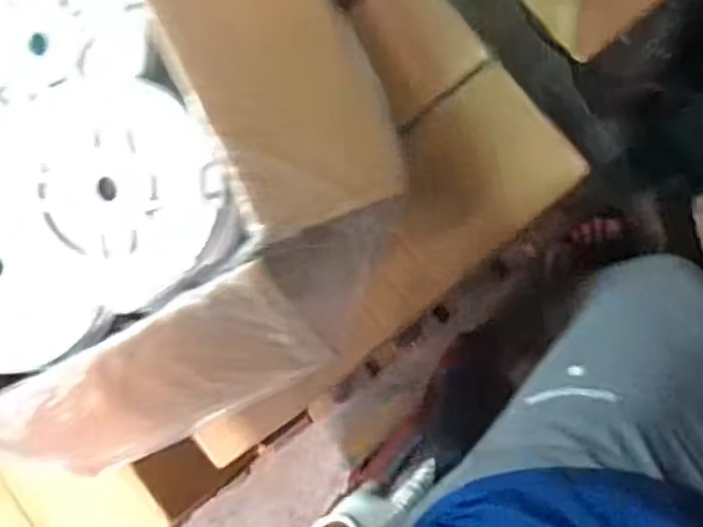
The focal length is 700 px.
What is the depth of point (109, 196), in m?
0.44
